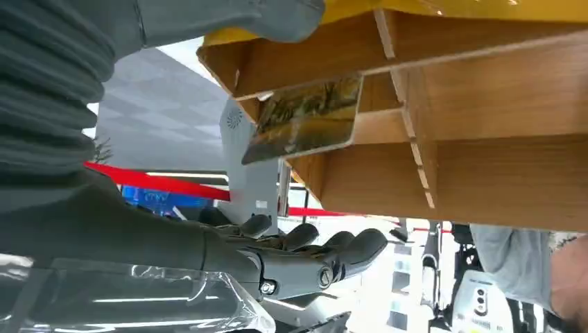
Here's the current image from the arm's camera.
Query: Please tell me the depth of the point at x=281, y=320 as seen from the camera.
Result: It's 521 cm away.
Query: Given the point at x=522, y=315 and the point at x=265, y=180, return the one farther from the camera.
Result: The point at x=522, y=315 is the farther one.
Query: closer to camera: the point at x=263, y=205 or the point at x=528, y=318?
Result: the point at x=263, y=205
Query: how far is it the point at x=281, y=320 to the point at x=265, y=180
Result: Straight line: 475 cm.
Query: The point at x=522, y=315 and the point at x=263, y=205: distance?
Result: 143 cm
